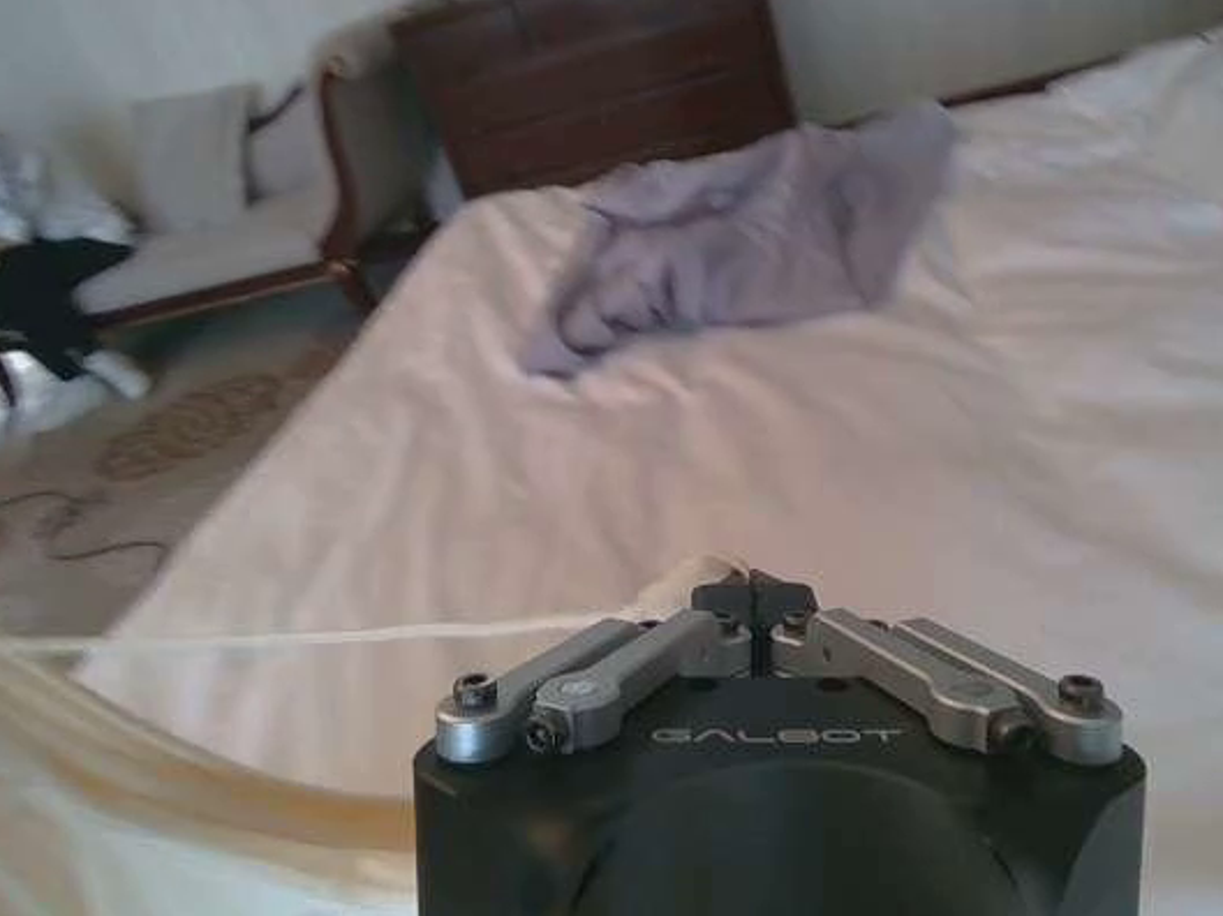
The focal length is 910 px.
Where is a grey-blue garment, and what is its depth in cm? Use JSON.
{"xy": [791, 227], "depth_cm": 99.2}
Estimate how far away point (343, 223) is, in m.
2.854
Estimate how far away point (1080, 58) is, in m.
3.136
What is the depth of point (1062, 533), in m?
0.577
